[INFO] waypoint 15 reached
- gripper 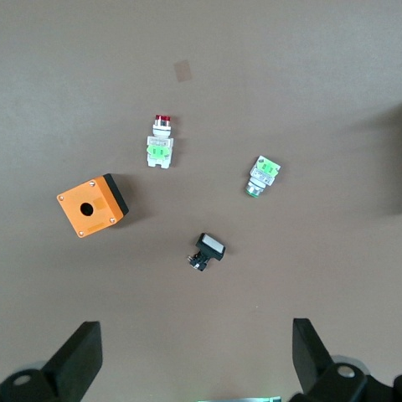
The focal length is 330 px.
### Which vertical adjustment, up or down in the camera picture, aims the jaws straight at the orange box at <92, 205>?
Up.

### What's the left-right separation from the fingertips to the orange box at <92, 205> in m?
0.190 m left.

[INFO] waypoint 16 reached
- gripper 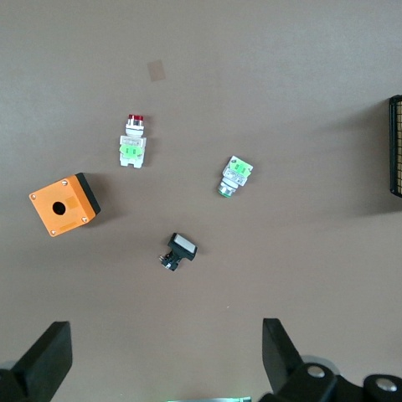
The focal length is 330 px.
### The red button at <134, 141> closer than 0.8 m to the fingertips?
Yes.

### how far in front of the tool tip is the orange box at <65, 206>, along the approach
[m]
~0.344 m.

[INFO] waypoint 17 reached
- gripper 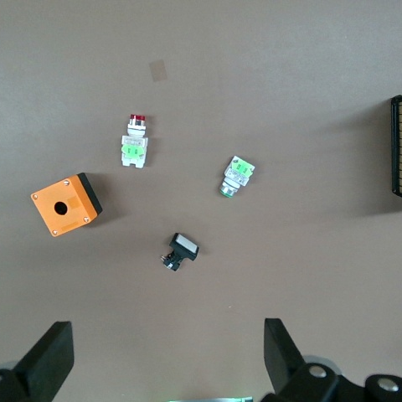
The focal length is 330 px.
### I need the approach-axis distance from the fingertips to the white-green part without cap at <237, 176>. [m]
~0.363 m.

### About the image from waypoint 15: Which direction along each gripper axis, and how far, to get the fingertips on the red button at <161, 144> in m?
0.083 m left / 0.126 m up / 0.364 m forward.

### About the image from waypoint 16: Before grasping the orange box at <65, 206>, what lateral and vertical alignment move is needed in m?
0.183 m left / 0.029 m up.

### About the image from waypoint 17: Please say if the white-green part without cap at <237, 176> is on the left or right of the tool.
Right.

